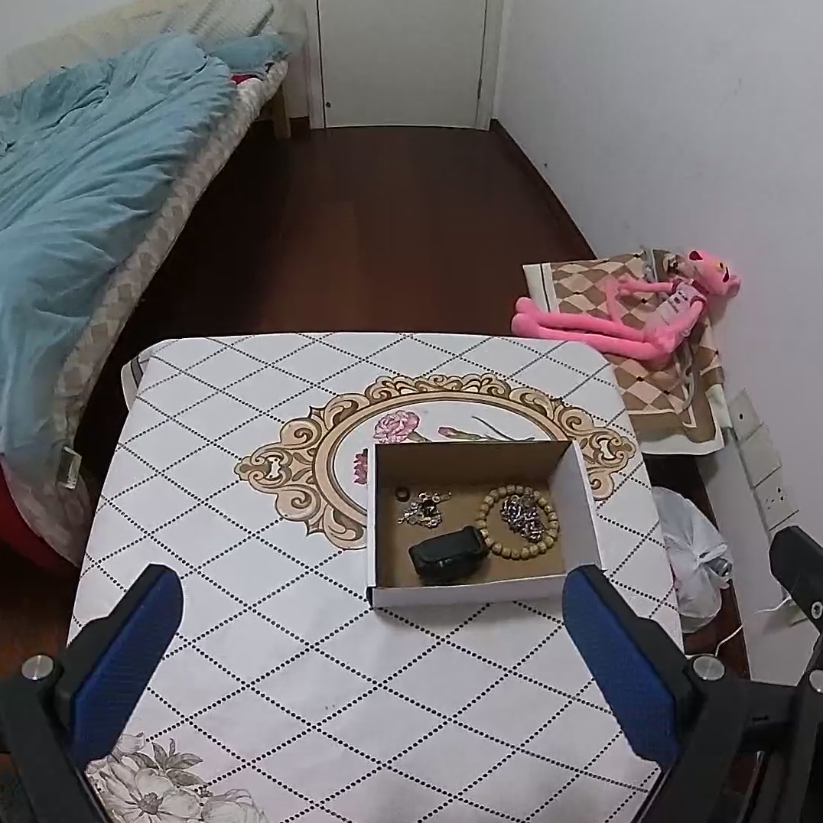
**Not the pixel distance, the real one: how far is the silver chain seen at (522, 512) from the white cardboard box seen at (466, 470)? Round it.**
I get 7 cm.

